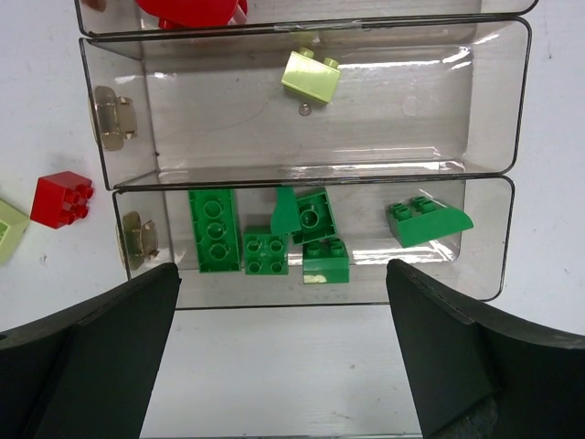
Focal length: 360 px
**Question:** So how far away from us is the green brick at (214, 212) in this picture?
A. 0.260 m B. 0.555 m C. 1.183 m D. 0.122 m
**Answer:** A

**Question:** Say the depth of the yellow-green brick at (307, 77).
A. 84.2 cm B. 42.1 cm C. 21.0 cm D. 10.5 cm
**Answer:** C

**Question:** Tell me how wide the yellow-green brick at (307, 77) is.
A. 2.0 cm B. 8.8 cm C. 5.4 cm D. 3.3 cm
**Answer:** A

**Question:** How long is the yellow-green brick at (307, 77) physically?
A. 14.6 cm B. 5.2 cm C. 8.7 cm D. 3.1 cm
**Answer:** D

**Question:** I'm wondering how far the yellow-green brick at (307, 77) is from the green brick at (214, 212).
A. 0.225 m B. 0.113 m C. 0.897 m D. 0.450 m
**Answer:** B

